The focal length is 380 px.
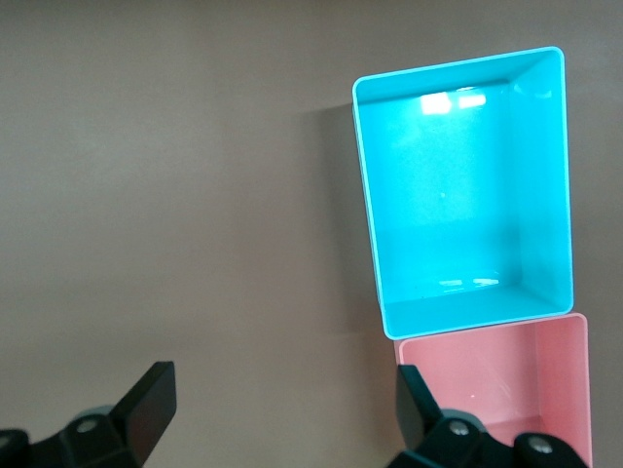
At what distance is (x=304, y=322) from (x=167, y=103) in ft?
1.21

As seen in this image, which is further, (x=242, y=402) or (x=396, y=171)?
(x=242, y=402)

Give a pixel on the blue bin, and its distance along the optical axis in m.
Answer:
[467, 195], 0.544 m

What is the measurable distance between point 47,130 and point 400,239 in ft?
1.72

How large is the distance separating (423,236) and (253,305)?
0.898 ft

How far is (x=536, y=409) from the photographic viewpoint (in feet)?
1.96

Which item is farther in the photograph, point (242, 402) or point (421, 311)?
point (242, 402)

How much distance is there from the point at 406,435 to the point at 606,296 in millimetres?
601

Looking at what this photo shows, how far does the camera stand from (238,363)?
0.58 m

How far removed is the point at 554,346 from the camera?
53.9 centimetres

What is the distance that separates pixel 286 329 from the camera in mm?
574

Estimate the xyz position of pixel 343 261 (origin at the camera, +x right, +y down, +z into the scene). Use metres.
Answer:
(0.043, 0.039, 0.557)

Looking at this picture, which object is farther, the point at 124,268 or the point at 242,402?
the point at 242,402

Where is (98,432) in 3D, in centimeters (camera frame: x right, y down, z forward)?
(-6.0, 5.5, 10.4)

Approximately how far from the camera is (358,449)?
2.004 feet

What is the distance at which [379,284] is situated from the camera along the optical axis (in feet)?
1.53

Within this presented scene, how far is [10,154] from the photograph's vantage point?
1.732ft

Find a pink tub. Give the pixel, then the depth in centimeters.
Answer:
(506, 380), 59.0 centimeters

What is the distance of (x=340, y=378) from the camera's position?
23.19 inches
